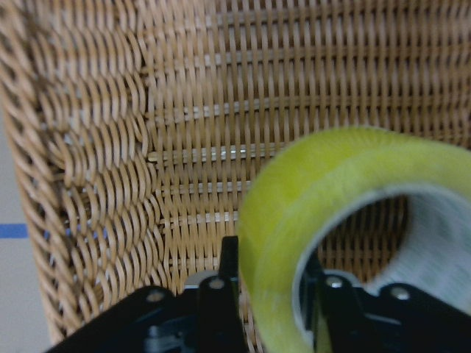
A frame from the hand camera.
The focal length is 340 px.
**Question:** In the wrist camera image, does the gripper need to move up or down to point straight at the tape at (295,191)?
**Answer:** up

**Question:** Does the tape at (295,191) lie on the left-hand or right-hand side of the gripper?
**Answer:** right

